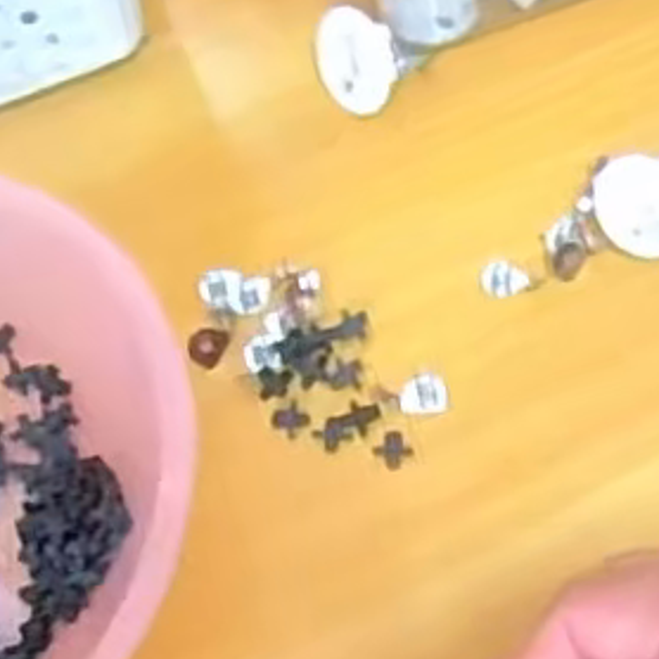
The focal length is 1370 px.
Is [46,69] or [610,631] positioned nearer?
[610,631]

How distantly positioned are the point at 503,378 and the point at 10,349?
143 mm

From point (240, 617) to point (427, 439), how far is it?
0.07 m

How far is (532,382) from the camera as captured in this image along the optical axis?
392 mm

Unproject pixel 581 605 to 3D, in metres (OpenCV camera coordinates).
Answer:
(0.053, 0.058, 0.282)

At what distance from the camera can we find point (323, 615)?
1.215 feet

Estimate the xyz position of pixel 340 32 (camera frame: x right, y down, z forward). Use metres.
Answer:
(0.003, -0.094, 0.431)

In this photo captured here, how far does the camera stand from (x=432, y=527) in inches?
14.87

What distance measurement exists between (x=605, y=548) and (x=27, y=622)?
0.15 m

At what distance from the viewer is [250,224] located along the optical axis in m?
0.42

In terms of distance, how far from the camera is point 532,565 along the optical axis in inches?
14.59

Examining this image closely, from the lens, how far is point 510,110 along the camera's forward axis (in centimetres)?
44.3

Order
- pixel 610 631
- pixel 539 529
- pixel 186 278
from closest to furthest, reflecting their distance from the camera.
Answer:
pixel 610 631, pixel 539 529, pixel 186 278

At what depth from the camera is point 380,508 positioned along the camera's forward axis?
38.0 cm

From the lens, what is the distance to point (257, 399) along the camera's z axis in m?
0.39

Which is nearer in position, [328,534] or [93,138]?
[328,534]

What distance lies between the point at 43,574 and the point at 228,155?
14.2 cm

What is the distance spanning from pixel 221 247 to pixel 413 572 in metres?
0.12

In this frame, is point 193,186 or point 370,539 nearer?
point 370,539

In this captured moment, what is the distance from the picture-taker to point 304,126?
43.9cm

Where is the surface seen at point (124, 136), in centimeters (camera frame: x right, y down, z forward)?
(-6.4, -6.1, 43.9)

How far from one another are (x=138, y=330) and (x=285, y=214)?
7.6 cm

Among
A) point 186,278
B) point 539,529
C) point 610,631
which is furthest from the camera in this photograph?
point 186,278
